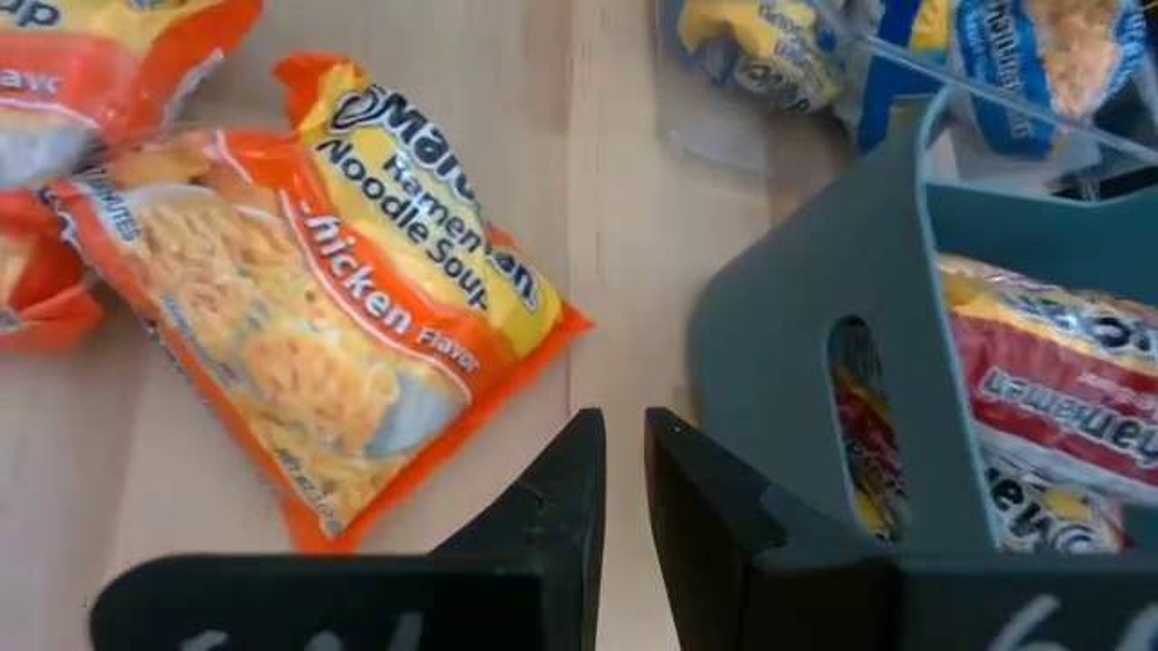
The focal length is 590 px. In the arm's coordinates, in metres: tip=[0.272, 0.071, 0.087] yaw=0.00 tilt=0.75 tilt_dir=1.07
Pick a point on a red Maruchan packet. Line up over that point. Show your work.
Red Maruchan packet: at (105, 60)
Where the gripper would land: (477, 460)
Offset right in the image: about -0.113 m
Offset up in the image: about 0.092 m
Image right, in the arm's axes = (cos(yaw), sin(yaw)) = (cos(0.00), sin(0.00)) = (1.000, 0.000)
Image up, in the arm's axes = (-sin(yaw), cos(yaw)) = (0.000, 1.000)
Move = offset right * image right + offset up * image up = -0.113 * (1.000, 0.000) + 0.092 * (0.000, 1.000) = (-0.113, 0.092) m
New position = tip + move = (0.272, 0.071) + (-0.113, 0.092) = (0.159, 0.163) m
Distance to move = sqrt((-0.113)^2 + 0.092^2) = 0.146 m
Lined up before moving (within 0.02 m)? 0.146 >= 0.02, so no
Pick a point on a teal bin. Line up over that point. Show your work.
Teal bin: at (842, 264)
Where the gripper would land: (477, 460)
Offset right in the image: about 0.083 m
Offset up in the image: about 0.054 m
Image right, in the arm's axes = (cos(yaw), sin(yaw)) = (cos(0.00), sin(0.00)) = (1.000, 0.000)
Image up, in the arm's axes = (-sin(yaw), cos(yaw)) = (0.000, 1.000)
Move = offset right * image right + offset up * image up = 0.083 * (1.000, 0.000) + 0.054 * (0.000, 1.000) = (0.083, 0.054) m
New position = tip + move = (0.272, 0.071) + (0.083, 0.054) = (0.355, 0.125) m
Distance to move = sqrt(0.083^2 + 0.054^2) = 0.099 m
Lined up before moving (within 0.02 m)? 0.099 >= 0.02, so no
